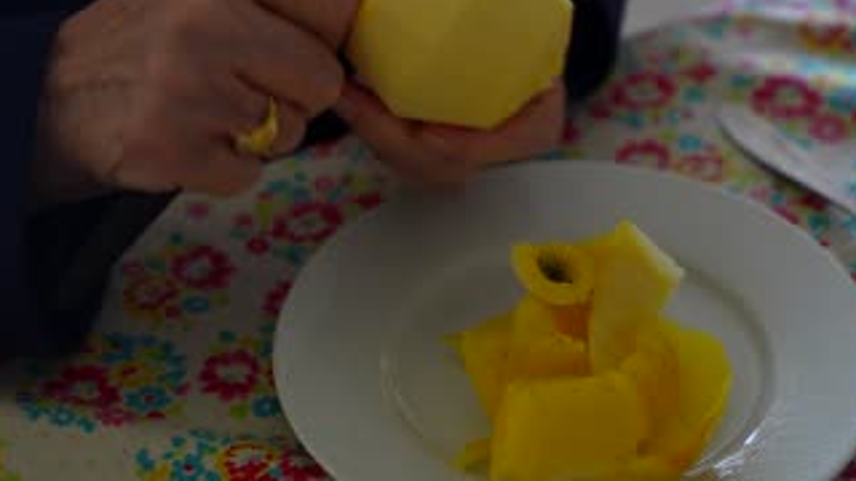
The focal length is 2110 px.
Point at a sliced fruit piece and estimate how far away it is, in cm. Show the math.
Position in the image: (627, 292)
Edge pixels: (605, 370), (640, 231)
Size in pixels = √((640 - 605)² + (370 - 231)²) = 143 px
Actual size ≈ 4.9 cm
Depth = focal length · actual size / size in pixels = 2110 · 4.9 / 143 = 72.3 cm
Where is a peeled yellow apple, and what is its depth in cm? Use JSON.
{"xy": [458, 17], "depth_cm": 73.6}
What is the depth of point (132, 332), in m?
0.797
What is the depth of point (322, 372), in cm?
75.0
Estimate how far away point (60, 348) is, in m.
0.777
